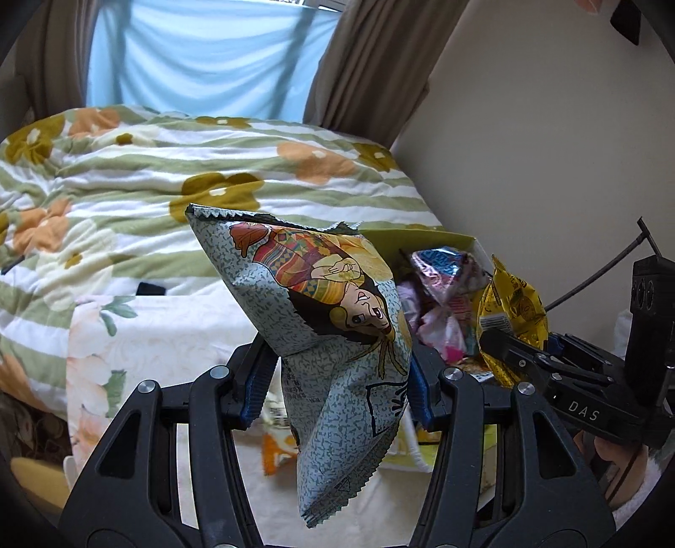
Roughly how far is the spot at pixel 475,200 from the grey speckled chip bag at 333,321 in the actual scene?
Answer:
about 108.6 cm
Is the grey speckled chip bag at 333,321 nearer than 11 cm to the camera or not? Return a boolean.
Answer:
true
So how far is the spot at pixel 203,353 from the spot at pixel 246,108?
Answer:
about 132.0 cm
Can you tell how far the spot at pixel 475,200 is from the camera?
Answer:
about 96.0 cm
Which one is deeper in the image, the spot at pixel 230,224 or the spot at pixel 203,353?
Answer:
the spot at pixel 203,353
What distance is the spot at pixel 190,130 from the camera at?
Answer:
about 78.4 cm
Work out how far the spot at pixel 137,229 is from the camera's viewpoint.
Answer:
about 51.8 cm
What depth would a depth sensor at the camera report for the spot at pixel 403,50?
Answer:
about 96.7 cm
